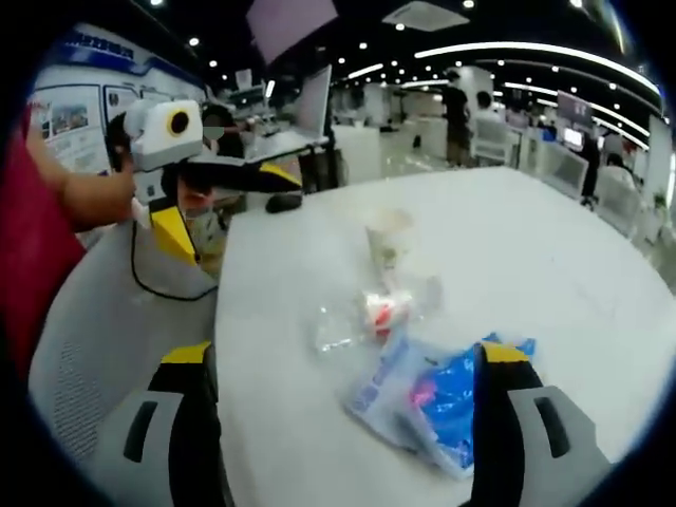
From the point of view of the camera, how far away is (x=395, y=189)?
612 mm

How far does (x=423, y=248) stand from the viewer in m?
0.375

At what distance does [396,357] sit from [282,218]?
422 mm

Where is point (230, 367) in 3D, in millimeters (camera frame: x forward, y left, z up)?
(217, 134, -142)

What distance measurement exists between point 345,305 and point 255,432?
0.642ft

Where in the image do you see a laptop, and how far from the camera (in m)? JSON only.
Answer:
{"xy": [306, 106], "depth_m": 0.714}

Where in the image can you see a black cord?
(158, 294)

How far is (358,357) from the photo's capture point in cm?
22.5

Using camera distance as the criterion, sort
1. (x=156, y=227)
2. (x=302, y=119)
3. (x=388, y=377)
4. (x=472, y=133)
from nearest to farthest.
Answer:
(x=156, y=227) < (x=388, y=377) < (x=302, y=119) < (x=472, y=133)

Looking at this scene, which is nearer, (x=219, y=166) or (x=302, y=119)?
(x=219, y=166)

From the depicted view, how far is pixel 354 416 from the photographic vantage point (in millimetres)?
169

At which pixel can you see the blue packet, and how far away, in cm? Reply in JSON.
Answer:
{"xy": [444, 407], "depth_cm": 13.6}

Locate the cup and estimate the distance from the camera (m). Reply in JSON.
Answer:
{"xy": [389, 235], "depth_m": 0.282}

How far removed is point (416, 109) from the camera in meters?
4.218

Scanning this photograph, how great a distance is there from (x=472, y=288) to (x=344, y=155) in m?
1.882

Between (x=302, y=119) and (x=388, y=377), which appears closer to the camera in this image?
(x=388, y=377)

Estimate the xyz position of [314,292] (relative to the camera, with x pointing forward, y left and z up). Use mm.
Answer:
(315, 41, -62)

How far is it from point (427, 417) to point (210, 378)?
0.519 feet

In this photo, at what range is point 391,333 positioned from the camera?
219 mm

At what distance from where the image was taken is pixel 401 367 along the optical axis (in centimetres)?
19.9

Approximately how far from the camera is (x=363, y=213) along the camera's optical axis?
0.501m
